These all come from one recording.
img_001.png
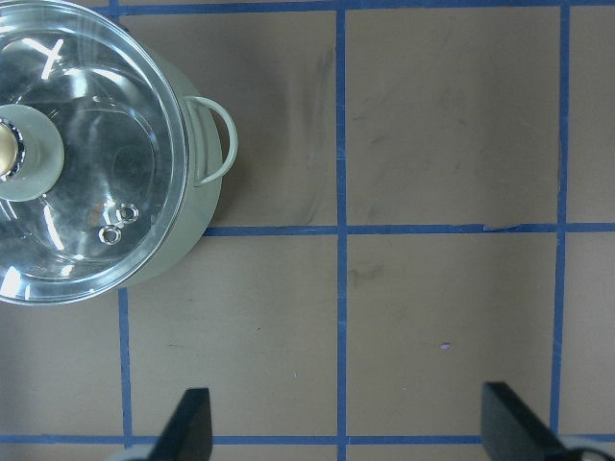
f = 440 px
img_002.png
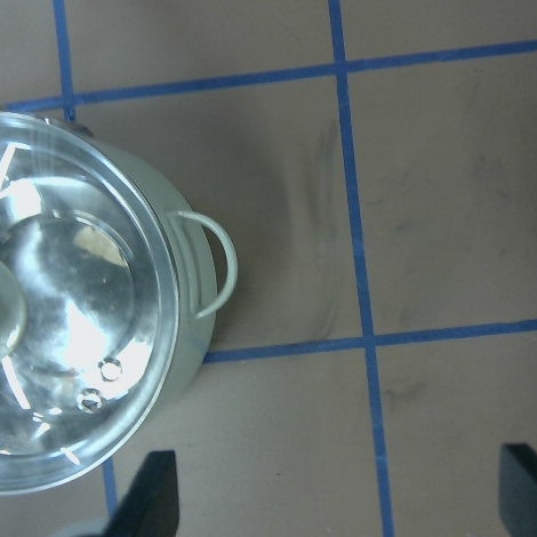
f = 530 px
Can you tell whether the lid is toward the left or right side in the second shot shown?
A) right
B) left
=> B
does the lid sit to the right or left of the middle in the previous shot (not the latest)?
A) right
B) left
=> B
